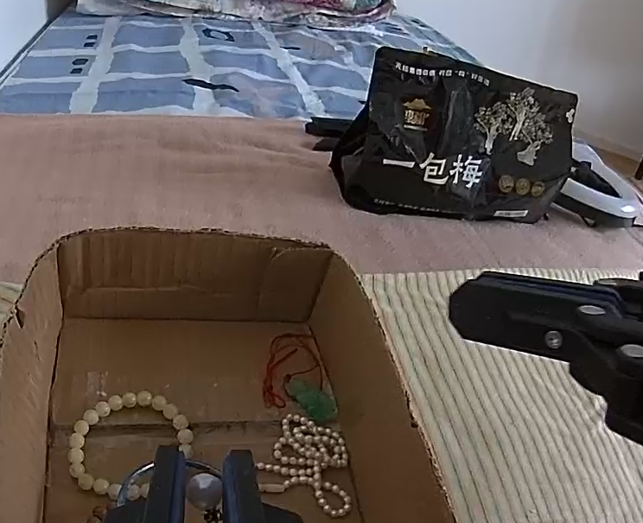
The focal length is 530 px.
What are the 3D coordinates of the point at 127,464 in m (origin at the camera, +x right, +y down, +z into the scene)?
(-0.090, 0.096, 0.228)

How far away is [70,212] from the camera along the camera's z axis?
0.386 m

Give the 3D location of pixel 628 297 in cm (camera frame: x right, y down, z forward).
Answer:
(10.3, 0.8, 15.5)

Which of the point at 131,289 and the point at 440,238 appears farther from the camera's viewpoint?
the point at 440,238

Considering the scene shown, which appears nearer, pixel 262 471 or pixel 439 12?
pixel 262 471

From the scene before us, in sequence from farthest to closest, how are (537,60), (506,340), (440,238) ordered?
(537,60), (440,238), (506,340)

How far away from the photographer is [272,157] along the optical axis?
0.524 meters

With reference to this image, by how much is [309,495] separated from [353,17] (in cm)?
113.5

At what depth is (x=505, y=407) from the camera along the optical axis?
1.075ft

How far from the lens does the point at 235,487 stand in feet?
0.326

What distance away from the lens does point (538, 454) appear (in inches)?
11.90

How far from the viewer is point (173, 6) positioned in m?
1.005

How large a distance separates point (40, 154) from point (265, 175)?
0.702 feet

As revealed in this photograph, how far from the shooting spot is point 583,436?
0.324m

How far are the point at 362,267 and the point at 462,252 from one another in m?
0.111

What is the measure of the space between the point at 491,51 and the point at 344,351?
1.792 metres

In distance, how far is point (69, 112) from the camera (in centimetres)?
56.3

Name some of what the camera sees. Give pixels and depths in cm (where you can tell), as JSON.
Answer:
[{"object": "red cord", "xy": [270, 379]}, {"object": "black snack bag", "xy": [456, 155], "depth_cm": 47.7}, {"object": "cream bead bracelet", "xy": [131, 396]}, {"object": "pearl strand", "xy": [314, 445]}, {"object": "striped cloth", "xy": [543, 475], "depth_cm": 29.0}, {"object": "white ring light", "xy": [604, 189]}]
